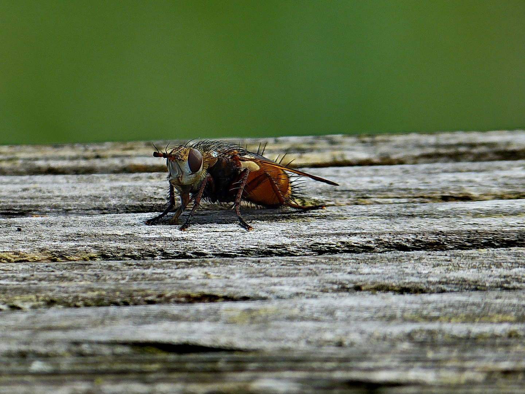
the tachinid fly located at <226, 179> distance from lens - 50 mm
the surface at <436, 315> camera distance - 32 mm
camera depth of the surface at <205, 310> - 33 mm
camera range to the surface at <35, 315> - 33 mm
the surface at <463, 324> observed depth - 32 mm
